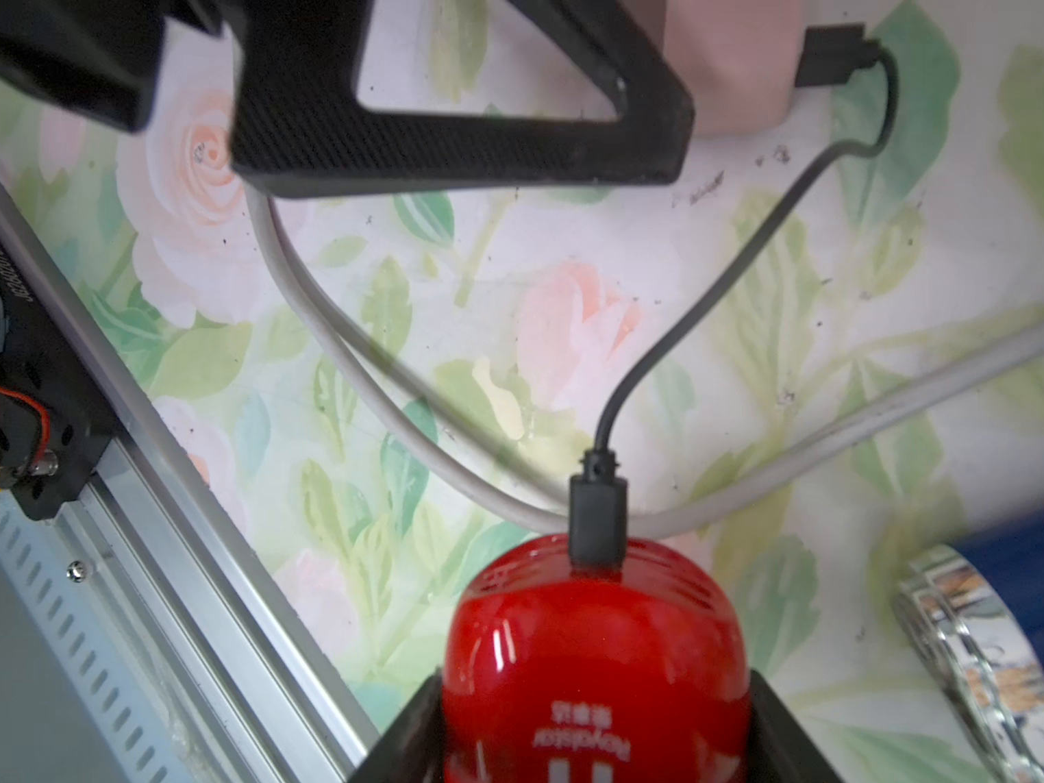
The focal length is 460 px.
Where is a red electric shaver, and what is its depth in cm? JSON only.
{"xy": [594, 675], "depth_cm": 6.9}
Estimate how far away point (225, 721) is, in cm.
20.2
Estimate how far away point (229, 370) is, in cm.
19.4
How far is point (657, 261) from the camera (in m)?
0.142
